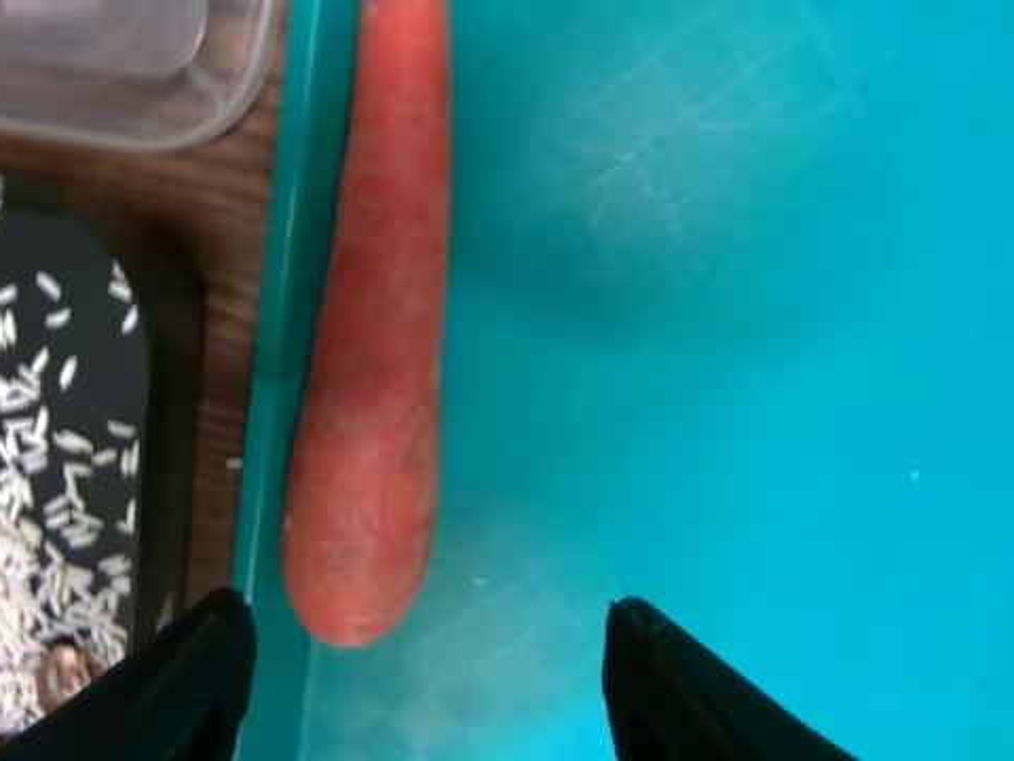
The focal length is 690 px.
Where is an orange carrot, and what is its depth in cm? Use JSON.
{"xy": [360, 516], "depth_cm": 12.3}
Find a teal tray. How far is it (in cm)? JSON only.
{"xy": [774, 373], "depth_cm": 13.8}
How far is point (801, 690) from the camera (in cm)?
15.6
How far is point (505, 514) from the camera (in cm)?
14.9
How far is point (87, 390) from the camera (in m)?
0.146
